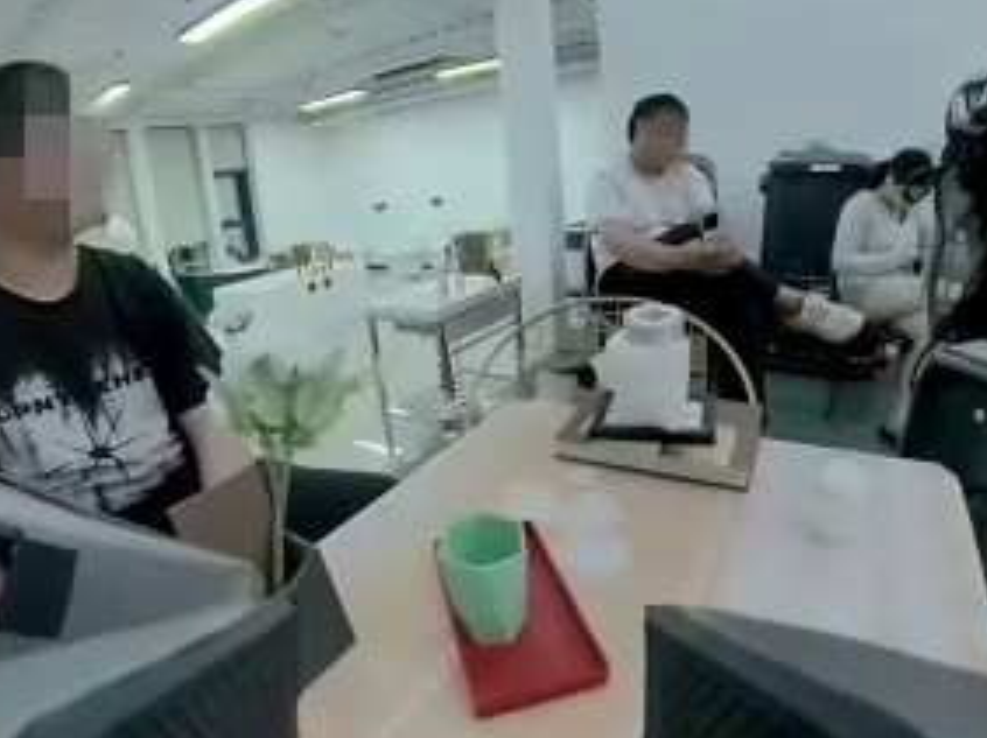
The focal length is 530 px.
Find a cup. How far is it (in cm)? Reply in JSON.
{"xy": [484, 575], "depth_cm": 34.7}
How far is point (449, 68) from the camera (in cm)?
471.6
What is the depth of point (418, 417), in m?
2.570
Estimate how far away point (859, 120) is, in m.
2.355
